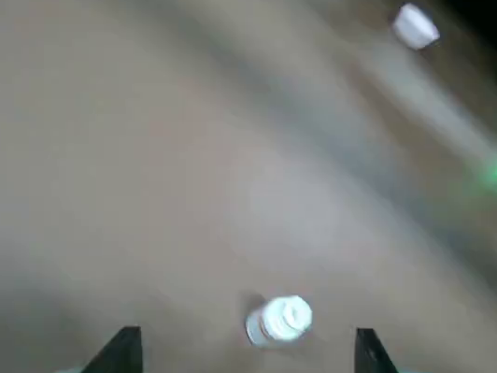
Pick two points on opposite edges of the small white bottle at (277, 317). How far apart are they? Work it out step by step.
Physical size ≈ 3.4 cm
Opposite edges: (273, 299), (284, 342)
Size in the image = √((284 - 273)² + (342 - 299)²) = 44 px
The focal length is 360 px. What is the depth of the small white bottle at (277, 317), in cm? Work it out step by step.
Depth = focal length · physical size / size in the image = 360 · 3.4 / 44 = 27.8 cm
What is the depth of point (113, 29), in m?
0.402
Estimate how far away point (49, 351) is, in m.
0.235
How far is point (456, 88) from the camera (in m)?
0.950
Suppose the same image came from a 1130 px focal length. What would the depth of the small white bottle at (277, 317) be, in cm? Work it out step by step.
Depth = focal length · physical size / size in the image = 1130 · 3.4 / 44 = 87.3 cm
